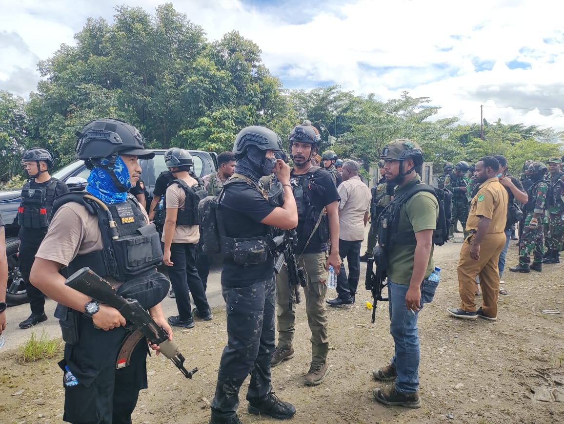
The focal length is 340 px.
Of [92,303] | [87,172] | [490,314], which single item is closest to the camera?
[92,303]

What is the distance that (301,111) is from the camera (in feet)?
84.2

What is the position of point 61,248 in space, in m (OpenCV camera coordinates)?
(-1.01, 0.17, 1.58)

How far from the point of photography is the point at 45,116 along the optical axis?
53.0ft

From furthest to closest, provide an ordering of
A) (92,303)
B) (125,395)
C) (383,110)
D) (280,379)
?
(383,110)
(280,379)
(125,395)
(92,303)

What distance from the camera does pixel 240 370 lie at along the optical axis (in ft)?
7.52

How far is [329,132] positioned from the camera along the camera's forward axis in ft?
79.5

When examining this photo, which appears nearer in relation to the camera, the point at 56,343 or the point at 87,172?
the point at 56,343

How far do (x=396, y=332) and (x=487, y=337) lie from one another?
78.4 inches

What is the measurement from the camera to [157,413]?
266cm

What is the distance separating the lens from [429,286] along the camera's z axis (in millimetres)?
2725

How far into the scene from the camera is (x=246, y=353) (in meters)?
2.29

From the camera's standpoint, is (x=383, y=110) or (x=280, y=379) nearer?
(x=280, y=379)

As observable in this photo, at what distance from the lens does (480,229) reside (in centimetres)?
404

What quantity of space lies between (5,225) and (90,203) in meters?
4.44

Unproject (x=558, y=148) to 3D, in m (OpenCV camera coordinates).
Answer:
(19.28, -4.44, 24.03)

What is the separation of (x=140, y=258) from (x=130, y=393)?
800 mm

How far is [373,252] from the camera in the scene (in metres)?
2.93

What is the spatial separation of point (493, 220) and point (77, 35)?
21869 millimetres

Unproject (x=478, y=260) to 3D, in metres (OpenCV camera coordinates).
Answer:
(2.43, 0.60, 4.25)

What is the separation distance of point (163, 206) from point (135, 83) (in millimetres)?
14137

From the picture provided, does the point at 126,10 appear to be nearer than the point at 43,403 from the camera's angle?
No

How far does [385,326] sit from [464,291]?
3.74ft
